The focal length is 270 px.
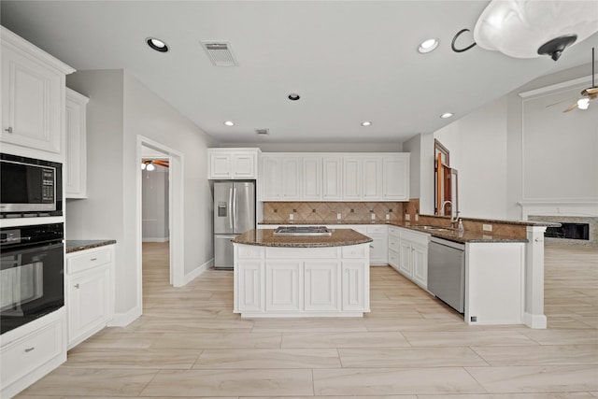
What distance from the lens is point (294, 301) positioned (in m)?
2.94

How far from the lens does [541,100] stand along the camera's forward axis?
23.0ft

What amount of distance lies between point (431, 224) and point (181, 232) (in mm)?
4206

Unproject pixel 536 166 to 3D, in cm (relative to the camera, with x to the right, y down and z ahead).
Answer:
(624, -86, 705)

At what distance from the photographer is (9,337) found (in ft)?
5.52

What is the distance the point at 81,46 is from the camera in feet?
7.68

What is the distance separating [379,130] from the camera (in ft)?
16.6

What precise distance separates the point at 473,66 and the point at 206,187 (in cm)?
451

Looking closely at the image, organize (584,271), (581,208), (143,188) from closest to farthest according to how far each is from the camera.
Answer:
(584,271) < (581,208) < (143,188)

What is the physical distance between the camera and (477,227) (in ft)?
11.3

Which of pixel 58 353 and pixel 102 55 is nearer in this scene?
pixel 58 353

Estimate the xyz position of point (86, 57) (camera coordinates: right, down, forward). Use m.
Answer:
(-1.99, -1.33, 2.51)

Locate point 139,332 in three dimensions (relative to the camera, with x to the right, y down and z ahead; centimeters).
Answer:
(-158, 131, 265)

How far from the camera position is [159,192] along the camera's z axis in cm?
893

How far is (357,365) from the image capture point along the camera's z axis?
2.10 metres

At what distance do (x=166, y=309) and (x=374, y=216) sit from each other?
452 cm

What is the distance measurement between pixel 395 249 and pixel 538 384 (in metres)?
3.20

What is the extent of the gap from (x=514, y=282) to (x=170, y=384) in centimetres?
328

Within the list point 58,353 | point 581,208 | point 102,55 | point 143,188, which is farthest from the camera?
point 143,188

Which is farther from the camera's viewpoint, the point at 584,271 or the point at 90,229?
the point at 584,271

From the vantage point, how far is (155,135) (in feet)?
11.0

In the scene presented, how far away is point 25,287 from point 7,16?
1.95 meters

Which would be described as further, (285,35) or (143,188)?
(143,188)
